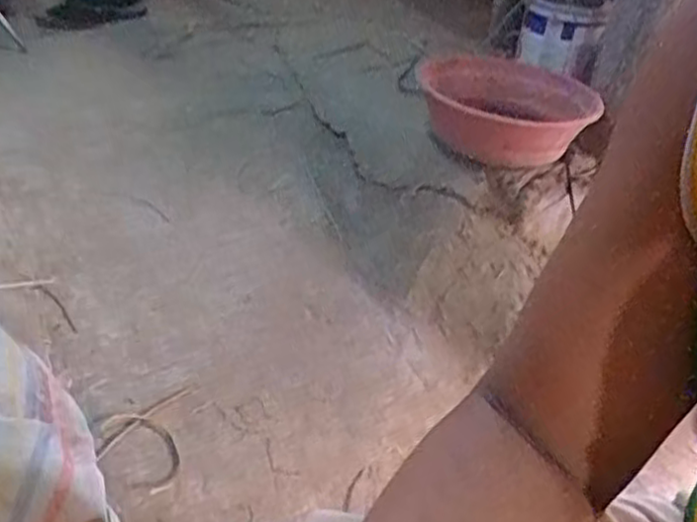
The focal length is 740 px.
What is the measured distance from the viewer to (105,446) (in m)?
0.940

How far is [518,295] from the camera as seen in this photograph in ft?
4.071

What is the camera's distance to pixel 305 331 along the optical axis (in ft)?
3.857

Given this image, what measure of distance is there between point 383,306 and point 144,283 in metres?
0.387

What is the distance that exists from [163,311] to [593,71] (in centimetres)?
84.0

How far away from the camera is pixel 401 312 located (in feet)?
4.033

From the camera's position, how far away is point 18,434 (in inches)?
16.86

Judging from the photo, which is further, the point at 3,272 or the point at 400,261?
the point at 400,261

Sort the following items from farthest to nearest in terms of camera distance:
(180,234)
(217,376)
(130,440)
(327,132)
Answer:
1. (327,132)
2. (180,234)
3. (217,376)
4. (130,440)

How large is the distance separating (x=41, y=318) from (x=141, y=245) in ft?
0.720

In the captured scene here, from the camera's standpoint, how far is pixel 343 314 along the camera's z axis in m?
1.213

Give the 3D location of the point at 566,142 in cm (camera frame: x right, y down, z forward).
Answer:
(37.0, -20.1, 125.2)

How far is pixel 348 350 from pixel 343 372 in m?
0.040

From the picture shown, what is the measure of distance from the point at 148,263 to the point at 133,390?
0.753 feet

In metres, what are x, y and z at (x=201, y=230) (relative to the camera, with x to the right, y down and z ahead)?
(-0.245, -0.050, 1.232)

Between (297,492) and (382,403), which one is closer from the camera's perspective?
(297,492)

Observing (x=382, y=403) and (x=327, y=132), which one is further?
(x=327, y=132)

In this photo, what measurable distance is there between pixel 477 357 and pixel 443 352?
0.058 metres

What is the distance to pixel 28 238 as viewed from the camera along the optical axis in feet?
3.561

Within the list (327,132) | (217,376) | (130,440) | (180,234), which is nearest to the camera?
(130,440)

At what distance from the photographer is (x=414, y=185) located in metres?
1.284

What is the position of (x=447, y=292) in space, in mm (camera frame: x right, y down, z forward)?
(165, 52, 1238)

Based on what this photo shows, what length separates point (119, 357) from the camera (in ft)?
3.401
